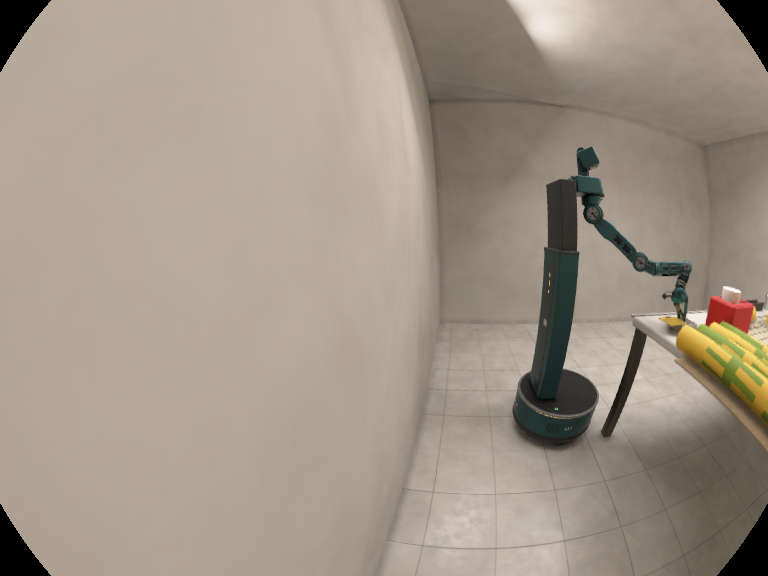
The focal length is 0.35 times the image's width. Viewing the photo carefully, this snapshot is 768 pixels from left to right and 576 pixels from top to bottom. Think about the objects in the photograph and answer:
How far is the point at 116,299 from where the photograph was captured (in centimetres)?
9.9

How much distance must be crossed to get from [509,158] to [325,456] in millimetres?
3145

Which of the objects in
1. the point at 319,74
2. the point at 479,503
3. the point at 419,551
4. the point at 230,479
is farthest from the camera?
the point at 479,503

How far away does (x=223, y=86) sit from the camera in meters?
0.154

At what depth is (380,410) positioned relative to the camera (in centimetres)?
64.7

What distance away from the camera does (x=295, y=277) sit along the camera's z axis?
296 mm

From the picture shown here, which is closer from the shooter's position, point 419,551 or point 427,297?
point 419,551

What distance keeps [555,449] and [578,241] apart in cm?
242.7

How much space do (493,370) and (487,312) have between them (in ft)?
3.643

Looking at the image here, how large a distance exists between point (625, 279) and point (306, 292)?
12.414ft

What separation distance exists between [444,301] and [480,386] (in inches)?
55.61

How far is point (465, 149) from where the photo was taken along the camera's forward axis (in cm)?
262.0

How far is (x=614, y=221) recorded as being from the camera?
2.291 meters

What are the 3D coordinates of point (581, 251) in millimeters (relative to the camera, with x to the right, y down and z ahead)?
(2331, -431, 2510)

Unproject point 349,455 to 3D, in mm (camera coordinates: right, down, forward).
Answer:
(-66, 322, 437)

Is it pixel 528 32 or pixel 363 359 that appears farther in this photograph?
pixel 528 32

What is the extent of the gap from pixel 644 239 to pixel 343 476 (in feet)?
13.035

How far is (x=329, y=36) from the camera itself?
31.1 cm

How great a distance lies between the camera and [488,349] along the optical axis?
2.376m

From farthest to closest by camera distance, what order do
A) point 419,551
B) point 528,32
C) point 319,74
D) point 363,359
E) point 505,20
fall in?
point 528,32, point 505,20, point 419,551, point 363,359, point 319,74

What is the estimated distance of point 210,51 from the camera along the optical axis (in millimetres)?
125

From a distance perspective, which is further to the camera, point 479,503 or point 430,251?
point 430,251

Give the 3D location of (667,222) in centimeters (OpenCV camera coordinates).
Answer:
(379.6, -87.7, 200.0)
